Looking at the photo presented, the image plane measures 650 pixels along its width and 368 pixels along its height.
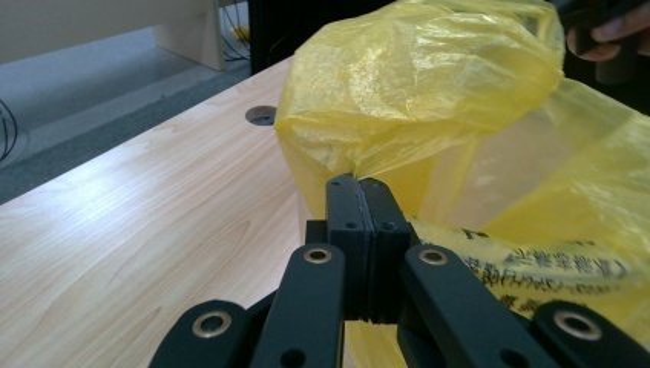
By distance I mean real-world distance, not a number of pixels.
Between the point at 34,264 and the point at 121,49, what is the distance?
2.217 meters

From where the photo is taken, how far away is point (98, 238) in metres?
0.276

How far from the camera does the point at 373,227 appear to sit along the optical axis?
8.2 cm

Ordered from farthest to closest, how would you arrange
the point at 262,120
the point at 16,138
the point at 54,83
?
the point at 54,83
the point at 16,138
the point at 262,120

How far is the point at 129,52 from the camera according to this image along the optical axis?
1994mm

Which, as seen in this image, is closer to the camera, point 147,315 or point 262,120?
point 147,315

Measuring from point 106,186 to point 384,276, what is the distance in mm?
328

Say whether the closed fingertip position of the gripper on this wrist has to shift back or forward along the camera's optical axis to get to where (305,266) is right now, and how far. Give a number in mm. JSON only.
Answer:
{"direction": "back", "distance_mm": 45}

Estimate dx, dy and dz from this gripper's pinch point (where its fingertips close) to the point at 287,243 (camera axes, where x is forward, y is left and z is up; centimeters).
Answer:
(17.5, 4.2, -4.3)

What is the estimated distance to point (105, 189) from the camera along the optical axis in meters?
0.316

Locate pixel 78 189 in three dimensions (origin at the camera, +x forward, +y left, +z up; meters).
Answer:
(0.313, 0.233, -0.005)

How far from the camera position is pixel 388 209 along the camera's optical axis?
89mm

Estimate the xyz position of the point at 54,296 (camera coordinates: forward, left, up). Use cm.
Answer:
(23.7, 19.4, -8.1)

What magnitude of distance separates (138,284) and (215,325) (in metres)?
0.234

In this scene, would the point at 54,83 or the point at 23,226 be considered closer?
the point at 23,226

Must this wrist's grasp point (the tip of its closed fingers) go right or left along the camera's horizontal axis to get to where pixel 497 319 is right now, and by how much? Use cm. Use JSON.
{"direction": "right", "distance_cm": 1.8}

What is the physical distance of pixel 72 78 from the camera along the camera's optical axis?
1.715m

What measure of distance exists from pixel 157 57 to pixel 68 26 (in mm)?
750

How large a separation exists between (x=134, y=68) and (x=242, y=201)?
6.429ft

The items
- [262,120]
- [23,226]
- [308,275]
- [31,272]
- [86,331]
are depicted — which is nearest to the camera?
[308,275]

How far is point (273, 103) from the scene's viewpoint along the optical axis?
0.457m

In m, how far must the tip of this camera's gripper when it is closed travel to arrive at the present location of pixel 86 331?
0.221

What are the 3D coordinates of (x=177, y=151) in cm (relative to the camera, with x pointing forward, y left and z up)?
(36.6, 16.3, 3.7)

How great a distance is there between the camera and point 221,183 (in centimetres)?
33.5

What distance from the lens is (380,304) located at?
0.269 ft

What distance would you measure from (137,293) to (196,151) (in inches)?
6.78

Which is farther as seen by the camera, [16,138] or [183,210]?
[16,138]
